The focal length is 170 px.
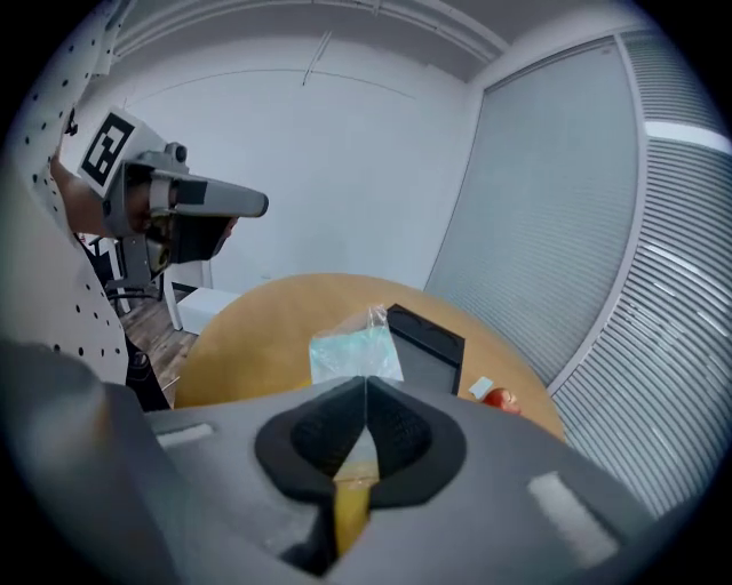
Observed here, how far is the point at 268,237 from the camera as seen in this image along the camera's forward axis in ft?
4.426

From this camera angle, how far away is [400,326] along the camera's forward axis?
0.385 m

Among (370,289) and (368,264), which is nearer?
(370,289)

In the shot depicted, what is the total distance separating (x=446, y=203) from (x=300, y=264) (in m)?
1.364

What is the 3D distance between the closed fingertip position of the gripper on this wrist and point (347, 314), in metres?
0.409

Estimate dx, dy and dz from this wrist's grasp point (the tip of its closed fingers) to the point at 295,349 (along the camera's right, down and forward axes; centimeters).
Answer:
(-14.2, 6.9, 23.0)

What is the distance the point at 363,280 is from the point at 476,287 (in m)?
0.668

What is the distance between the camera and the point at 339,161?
1167mm

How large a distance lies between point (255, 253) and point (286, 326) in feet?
4.450

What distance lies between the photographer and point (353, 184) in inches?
49.03

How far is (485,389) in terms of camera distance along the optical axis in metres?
0.350

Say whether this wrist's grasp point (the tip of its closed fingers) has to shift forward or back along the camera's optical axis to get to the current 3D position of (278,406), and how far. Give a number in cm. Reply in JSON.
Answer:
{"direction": "back", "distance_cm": 3.9}

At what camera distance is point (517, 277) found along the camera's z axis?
0.664 metres

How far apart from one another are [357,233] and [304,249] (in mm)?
473

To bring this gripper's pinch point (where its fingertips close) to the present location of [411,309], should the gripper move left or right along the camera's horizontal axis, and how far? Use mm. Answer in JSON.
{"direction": "right", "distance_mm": 180}

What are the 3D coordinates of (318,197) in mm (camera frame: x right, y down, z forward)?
(-388, -755, 1262)

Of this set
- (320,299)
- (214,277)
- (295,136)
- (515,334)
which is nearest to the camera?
(320,299)

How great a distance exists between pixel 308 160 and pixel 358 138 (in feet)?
1.426

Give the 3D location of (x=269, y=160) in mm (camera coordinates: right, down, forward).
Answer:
(-792, -1062, 1096)

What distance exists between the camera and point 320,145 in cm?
110.2

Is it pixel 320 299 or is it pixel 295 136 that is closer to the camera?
pixel 320 299

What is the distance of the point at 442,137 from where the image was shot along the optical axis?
43.74 inches

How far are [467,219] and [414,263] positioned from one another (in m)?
0.581

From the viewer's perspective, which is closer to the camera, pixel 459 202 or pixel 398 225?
pixel 459 202

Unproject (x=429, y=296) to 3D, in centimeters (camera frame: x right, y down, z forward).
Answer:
(33.0, 3.0, 87.9)

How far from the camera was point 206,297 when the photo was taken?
112.0 centimetres

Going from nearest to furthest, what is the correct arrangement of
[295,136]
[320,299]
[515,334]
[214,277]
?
[320,299] → [515,334] → [295,136] → [214,277]
